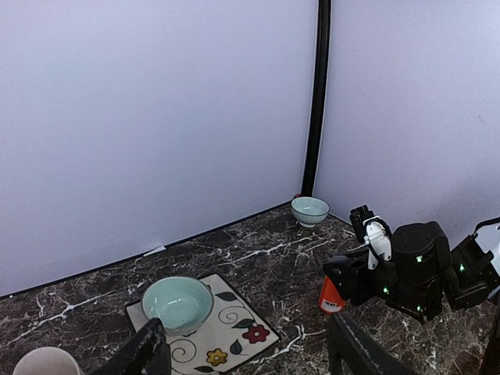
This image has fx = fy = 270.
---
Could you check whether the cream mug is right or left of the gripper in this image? left
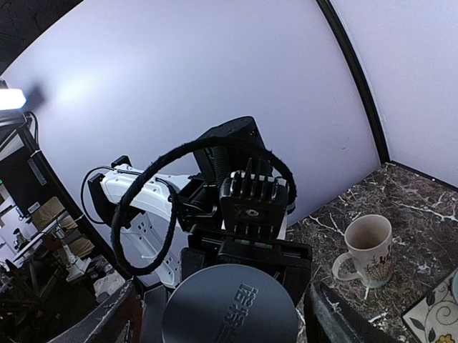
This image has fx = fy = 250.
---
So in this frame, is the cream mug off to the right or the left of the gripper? right
